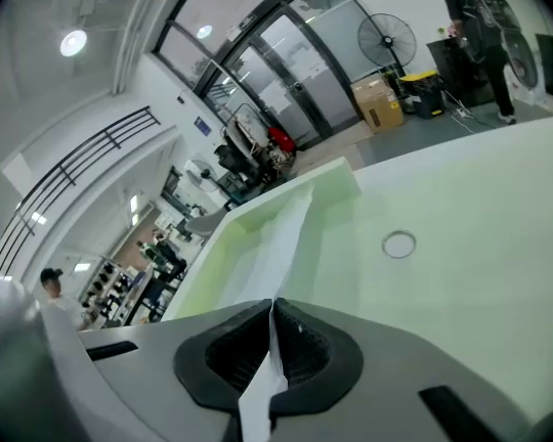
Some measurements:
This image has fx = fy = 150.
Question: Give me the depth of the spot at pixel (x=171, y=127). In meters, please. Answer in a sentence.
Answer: The camera is separated from the spot at pixel (x=171, y=127) by 3.158 meters.

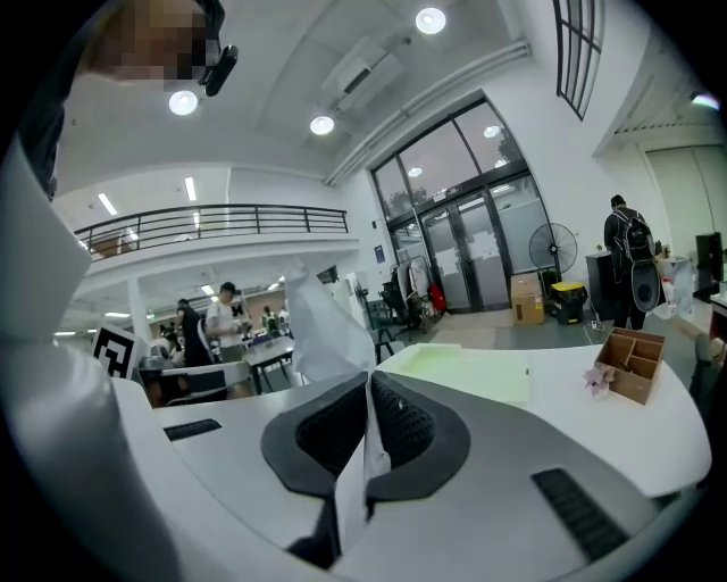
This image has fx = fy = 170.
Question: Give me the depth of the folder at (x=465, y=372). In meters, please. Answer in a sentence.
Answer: The camera is separated from the folder at (x=465, y=372) by 0.622 meters.

